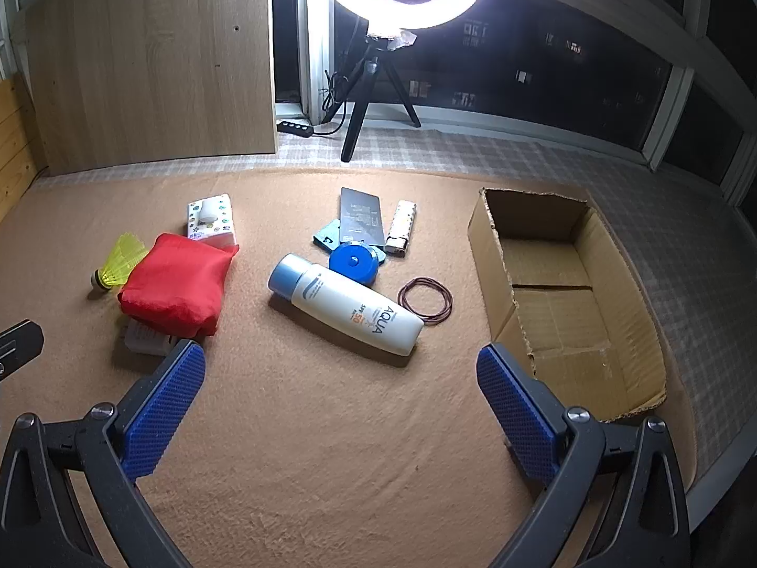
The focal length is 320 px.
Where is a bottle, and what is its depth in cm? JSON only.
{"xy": [330, 297], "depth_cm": 27.9}
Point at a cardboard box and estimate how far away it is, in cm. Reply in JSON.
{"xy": [566, 303], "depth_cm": 29.3}
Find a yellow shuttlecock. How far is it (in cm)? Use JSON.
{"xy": [129, 249], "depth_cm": 31.6}
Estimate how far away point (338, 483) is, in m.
0.195
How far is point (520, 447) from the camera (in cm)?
6.8
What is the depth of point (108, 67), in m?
0.386
